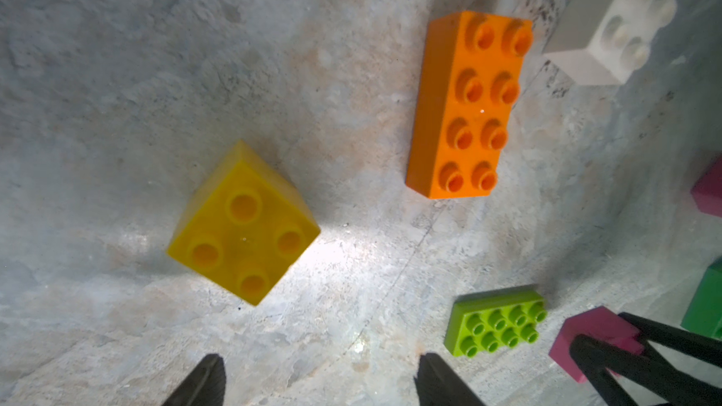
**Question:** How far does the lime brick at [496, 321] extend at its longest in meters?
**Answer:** roughly 0.065m

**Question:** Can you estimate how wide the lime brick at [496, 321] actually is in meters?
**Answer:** roughly 0.033m

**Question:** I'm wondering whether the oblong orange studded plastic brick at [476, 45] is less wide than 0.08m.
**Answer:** yes

